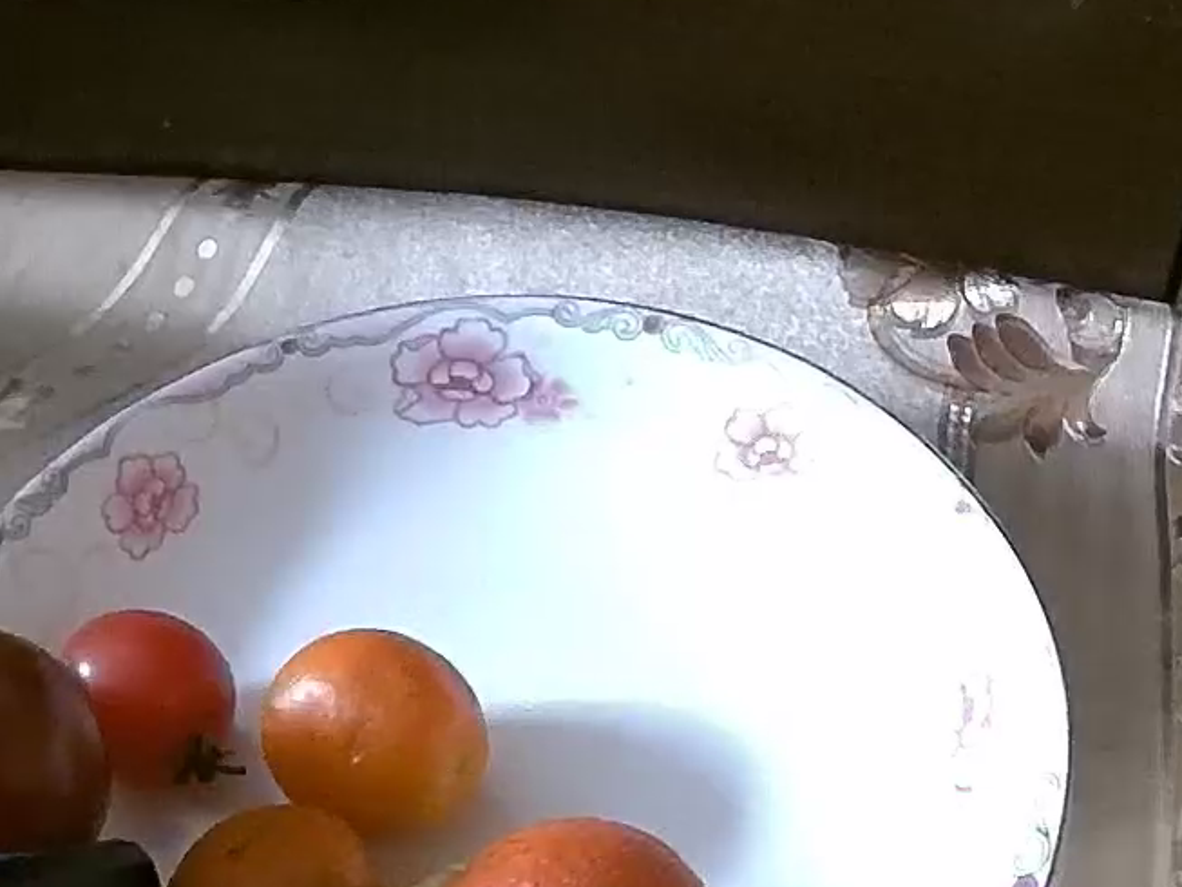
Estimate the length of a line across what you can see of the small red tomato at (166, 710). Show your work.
Physical span ≈ 3.0 cm
Opposite edges: (126, 610), (195, 783)
Span in pixels = √((195 - 126)² + (783 - 610)²) = 186 px
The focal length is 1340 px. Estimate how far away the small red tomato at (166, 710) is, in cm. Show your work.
Distance from the camera = focal length · physical span / span in pixels = 1340 · 3.0 / 186 = 21.6 cm
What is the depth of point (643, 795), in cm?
21.2
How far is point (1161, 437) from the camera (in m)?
0.262
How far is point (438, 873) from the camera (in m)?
0.200
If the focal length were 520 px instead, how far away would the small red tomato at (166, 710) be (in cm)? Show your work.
Distance from the camera = focal length · physical span / span in pixels = 520 · 3.0 / 186 = 8.4 cm
